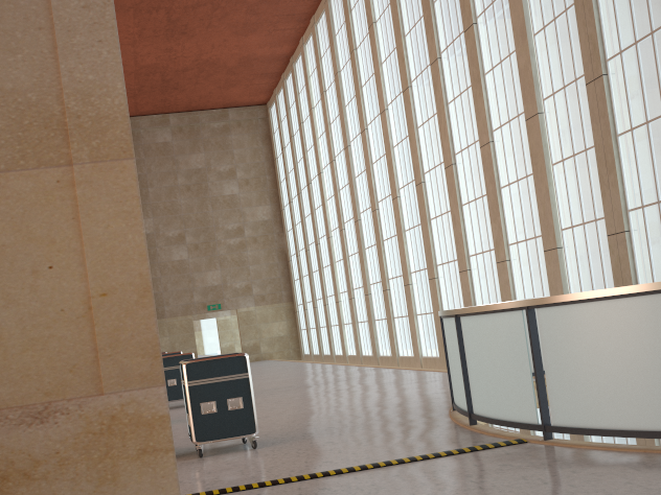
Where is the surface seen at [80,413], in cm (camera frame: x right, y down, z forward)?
(-221, 146, 804)

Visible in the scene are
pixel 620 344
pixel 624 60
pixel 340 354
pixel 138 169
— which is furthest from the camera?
pixel 138 169

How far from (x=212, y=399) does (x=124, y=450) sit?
628 cm

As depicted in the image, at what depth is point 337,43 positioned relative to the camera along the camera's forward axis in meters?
44.0

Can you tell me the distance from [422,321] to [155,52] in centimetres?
2297

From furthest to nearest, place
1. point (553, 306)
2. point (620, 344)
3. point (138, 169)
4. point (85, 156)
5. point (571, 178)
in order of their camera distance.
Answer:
point (138, 169), point (571, 178), point (553, 306), point (620, 344), point (85, 156)

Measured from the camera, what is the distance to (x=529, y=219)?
84.1 ft

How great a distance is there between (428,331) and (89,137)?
91.8 feet

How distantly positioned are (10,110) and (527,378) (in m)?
6.88

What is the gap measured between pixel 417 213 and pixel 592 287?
13154 millimetres

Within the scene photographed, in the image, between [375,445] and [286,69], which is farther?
[286,69]

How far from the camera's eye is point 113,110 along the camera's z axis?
8400 millimetres

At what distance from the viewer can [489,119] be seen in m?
27.5

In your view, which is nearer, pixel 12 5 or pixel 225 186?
pixel 12 5

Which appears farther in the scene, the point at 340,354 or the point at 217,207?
the point at 217,207

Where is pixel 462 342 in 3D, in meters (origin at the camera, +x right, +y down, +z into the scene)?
(1.96, 1.41, 13.70)

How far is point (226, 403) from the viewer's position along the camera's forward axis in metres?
14.4

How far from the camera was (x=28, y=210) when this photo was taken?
322 inches

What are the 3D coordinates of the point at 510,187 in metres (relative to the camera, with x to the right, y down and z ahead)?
(5.13, -1.69, 26.63)

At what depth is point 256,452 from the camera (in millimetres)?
13973

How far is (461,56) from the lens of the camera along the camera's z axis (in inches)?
1150

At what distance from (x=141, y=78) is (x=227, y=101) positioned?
8903 mm

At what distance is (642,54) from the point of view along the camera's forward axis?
1956 cm
